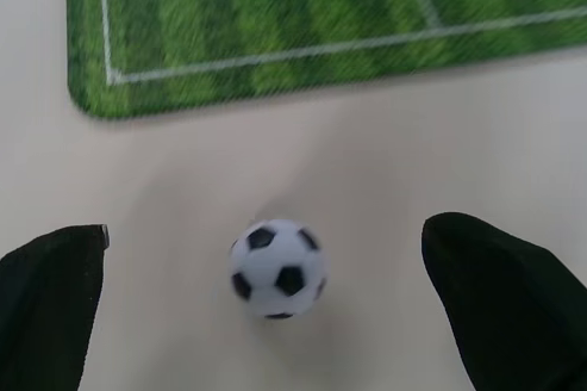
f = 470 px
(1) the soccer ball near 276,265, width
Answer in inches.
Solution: 0.8 inches
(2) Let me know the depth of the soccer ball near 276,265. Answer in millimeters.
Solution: 107 millimeters
